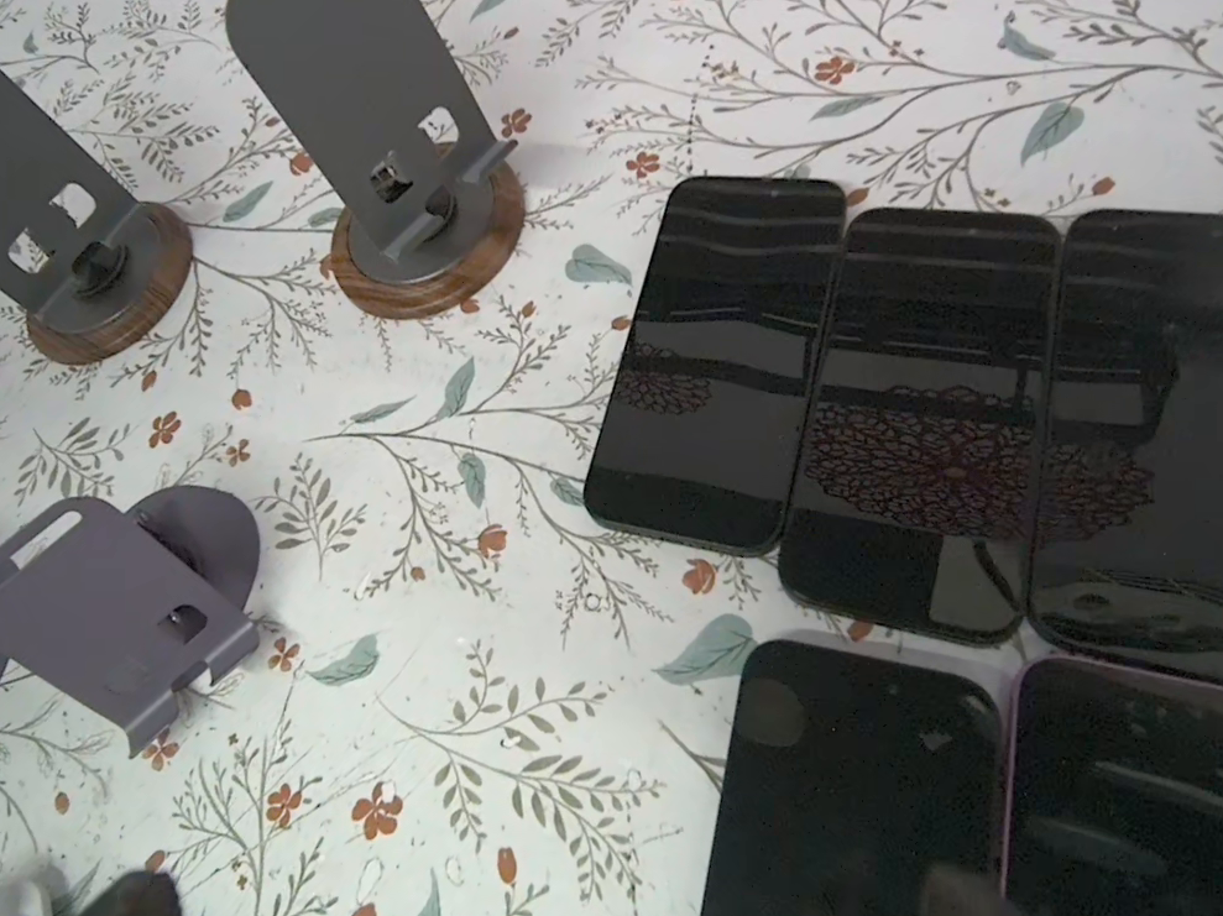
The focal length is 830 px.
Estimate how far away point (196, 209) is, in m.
0.440
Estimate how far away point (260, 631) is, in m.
0.318
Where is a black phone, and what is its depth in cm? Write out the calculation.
Position in the image: (1184, 456)
Opposite edges: (1178, 673), (1194, 216)
Size in pixels = √((1194 - 1178)² + (673 - 216)²) = 457 px
Physical size ≈ 14.5 cm
Distance from the camera = focal length × physical size / size in pixels = 830 × 14.5 / 457 = 26.3 cm
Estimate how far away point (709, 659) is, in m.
0.268
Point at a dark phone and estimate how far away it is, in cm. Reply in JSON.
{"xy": [1167, 781], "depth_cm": 21.4}
